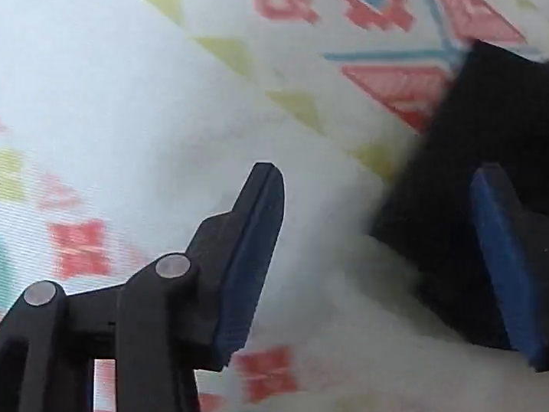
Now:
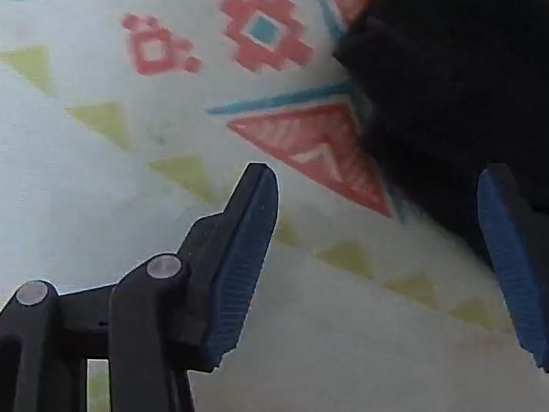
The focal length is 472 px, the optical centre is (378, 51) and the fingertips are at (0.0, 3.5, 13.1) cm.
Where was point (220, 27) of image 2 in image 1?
out of view
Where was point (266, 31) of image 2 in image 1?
out of view
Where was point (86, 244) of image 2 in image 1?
[201, 160]
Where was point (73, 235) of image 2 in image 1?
[188, 151]
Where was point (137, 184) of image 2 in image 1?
[255, 110]
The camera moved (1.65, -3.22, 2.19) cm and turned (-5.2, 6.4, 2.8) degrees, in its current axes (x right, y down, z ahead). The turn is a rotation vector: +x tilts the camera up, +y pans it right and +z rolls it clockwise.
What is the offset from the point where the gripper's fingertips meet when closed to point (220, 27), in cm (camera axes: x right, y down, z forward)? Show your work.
Same point in image 1: out of view, so can't triangulate
Depth by eye ≈ 16.1 cm
Right of the camera ≈ -5.6 cm
Down from the camera ≈ -0.9 cm
Offset = (right, down, depth) - fingertips = (-5.6, -0.9, 16.1) - (0.0, 3.5, 13.1) = (-5.6, -4.4, 3.0) cm
Between the fingers? no
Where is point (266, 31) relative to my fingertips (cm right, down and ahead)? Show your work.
Same point in image 1: out of view, so can't triangulate
Depth by eye ≈ 17.1 cm
Right of the camera = (x - centre x) × depth / focal length = (266 - 378) × 17.1 / 472 = -4.1 cm
Down from the camera = (y - centre y) × depth / focal length = (31 - 51) × 17.1 / 472 = -0.7 cm
Offset = (right, down, depth) - fingertips = (-4.1, -0.7, 17.1) - (0.0, 3.5, 13.1) = (-4.1, -4.2, 4.0) cm
Between the fingers? no
